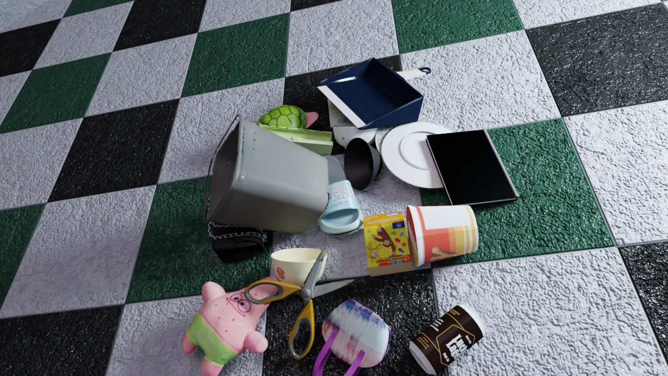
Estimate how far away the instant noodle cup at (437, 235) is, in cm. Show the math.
Edge pixels: (408, 237), (478, 237)
Actual size ≈ 14.3 cm
Size in the image = 478 − 408 = 70 px
Focal length ≈ 480 px
Distance = focal length × actual size ÷ size in the image = 480 × 14.3 ÷ 70 = 98.1 cm
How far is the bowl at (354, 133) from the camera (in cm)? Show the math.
Edge pixels: (333, 134), (376, 132)
Actual size ≈ 10.7 cm
Size in the image = √((376 − 333)² + (134 − 132)²) = 43 px
Distance = focal length × actual size ÷ size in the image = 480 × 10.7 ÷ 43 = 119.4 cm
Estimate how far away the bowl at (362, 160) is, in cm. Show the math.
Edge pixels: (360, 138), (360, 190)
Actual size ≈ 12.3 cm
Size in the image = 190 − 138 = 52 px
Distance = focal length × actual size ÷ size in the image = 480 × 12.3 ÷ 52 = 113.5 cm
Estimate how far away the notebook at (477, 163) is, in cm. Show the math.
Edge pixels: (427, 136), (517, 197)
Actual size ≈ 24.7 cm
Size in the image = √((517 − 427)² + (197 − 136)²) = 109 px
Distance = focal length × actual size ÷ size in the image = 480 × 24.7 ÷ 109 = 108.8 cm
